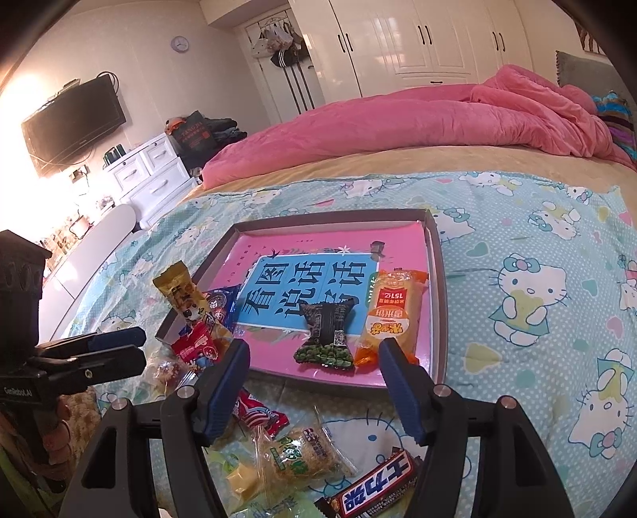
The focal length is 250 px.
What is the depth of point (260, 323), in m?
0.26
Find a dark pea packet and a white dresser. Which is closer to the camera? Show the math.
Dark pea packet: at (326, 348), depth ≈ 19.6 cm
White dresser: at (151, 180), depth ≈ 119.5 cm
Depths: 19.6 < 119.5
Answer: dark pea packet
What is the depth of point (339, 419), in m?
0.17
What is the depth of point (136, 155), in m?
1.06
